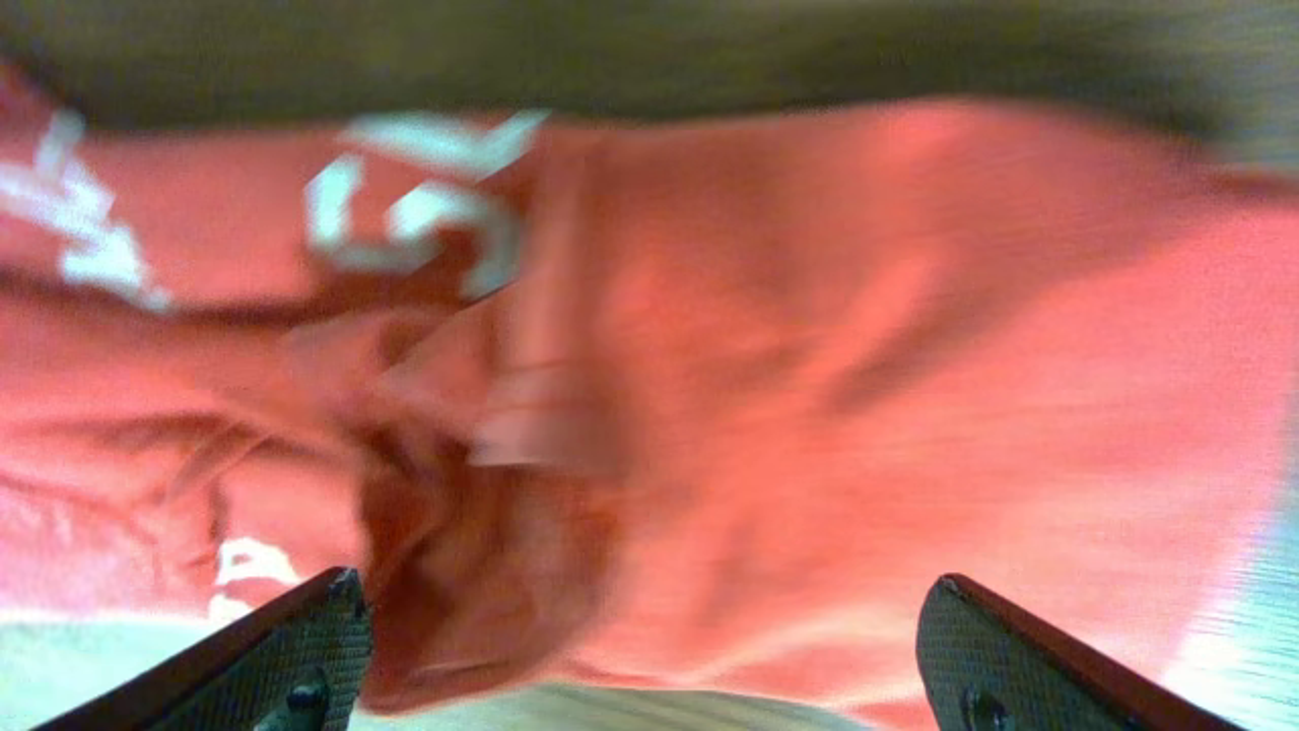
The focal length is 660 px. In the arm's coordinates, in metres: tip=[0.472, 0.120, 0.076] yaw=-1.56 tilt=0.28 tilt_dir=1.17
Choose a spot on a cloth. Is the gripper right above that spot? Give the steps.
Cloth: at (778, 352)
Going straight down, the gripper lands at: (723, 412)
Error right in the image ≈ 0.012 m
Error up in the image ≈ 0.017 m
Image right, in the arm's axes = (cos(yaw), sin(yaw)) = (cos(-1.56), sin(-1.56)) = (0.011, -1.000)
Image up, in the arm's axes = (-sin(yaw), cos(yaw)) = (1.000, 0.011)
Move = error right × image right + error up × image up = 0.012 × (0.011, -1.000) + 0.017 × (1.000, 0.011) = (0.017, -0.012) m
Goal = tip + move = (0.472, 0.120) + (0.017, -0.012) = (0.489, 0.108) m
Length of the move = √(0.017² + (-0.012)²) = 0.021 m
Lined up (within 0.02 m)? 0.021 ≥ 0.02, so no
